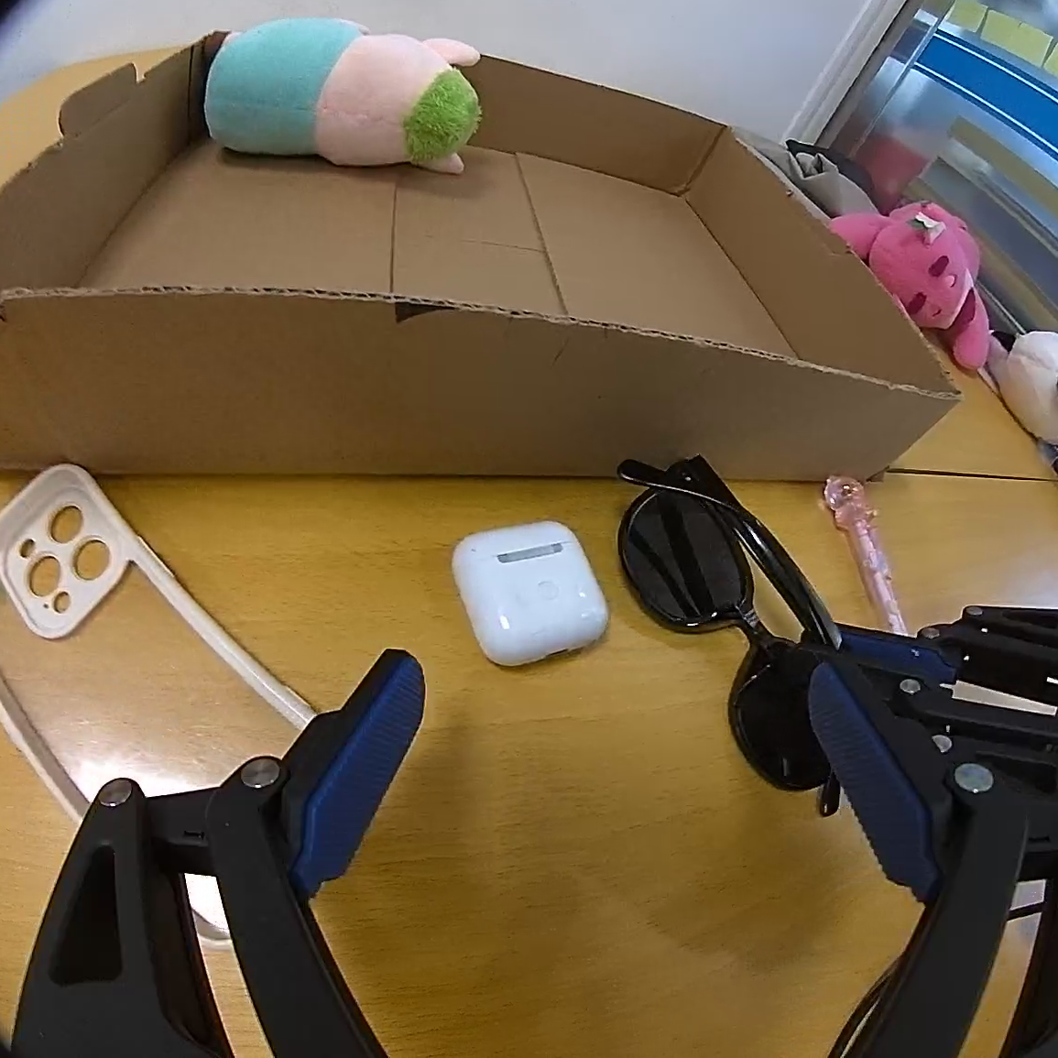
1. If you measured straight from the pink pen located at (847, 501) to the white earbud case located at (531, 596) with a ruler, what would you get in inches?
7.0 inches
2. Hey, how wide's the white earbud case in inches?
1.6 inches
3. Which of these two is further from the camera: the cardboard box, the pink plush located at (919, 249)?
the pink plush
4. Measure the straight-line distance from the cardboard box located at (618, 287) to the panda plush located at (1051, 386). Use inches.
20.3 inches
